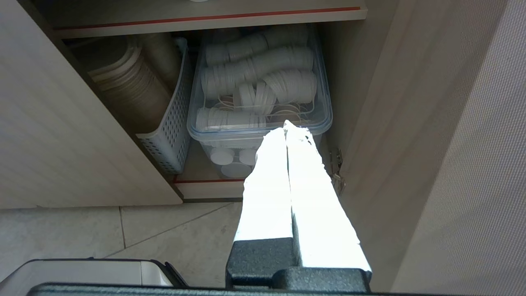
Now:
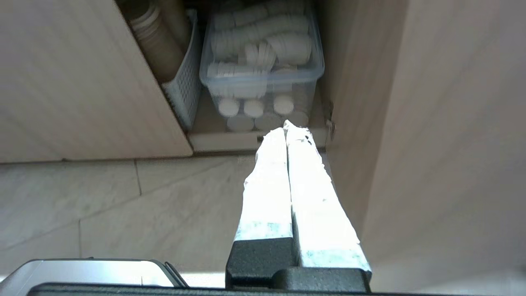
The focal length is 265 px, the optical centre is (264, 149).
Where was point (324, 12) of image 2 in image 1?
[331, 49]
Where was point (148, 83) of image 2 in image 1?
[125, 143]
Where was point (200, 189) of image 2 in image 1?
[191, 241]
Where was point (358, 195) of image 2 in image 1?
[373, 280]
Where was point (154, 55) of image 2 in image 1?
[135, 101]
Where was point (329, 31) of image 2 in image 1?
[337, 73]
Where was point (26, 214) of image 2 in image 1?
out of view
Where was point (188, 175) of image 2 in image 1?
[178, 224]
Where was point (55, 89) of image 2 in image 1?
[15, 148]
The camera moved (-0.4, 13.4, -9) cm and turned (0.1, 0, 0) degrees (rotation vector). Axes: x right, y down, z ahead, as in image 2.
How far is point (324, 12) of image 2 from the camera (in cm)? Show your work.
Same point in image 1: (331, 49)
Lens distortion: small
Without the rotation = (331, 49) rotated by (-0.1, 0, 0) degrees = (331, 50)
Parallax in y = 50 - 12 = 38 px
Pixels from centre = 50 - 149 = -99 px
Depth = (focal length * move down - pixels from centre * move ahead) / parallax = (265 * 13.4 - (-99) * (-9)) / 38 = (3551 - 891) / 38 = 2660 / 38 = 70.0 cm
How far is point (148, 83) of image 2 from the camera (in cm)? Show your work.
Same point in image 1: (125, 143)
Lens distortion: small
Without the rotation = (125, 143) rotated by (-0.1, 0, 0) degrees = (125, 143)
Parallax in y = 143 - 83 = 60 px
Pixels from centre = 143 - 149 = -6 px
Depth = (focal length * move down - pixels from centre * move ahead) / parallax = (265 * 13.4 - (-6) * (-9)) / 60 = (3551 - 54) / 60 = 3497 / 60 = 58.3 cm
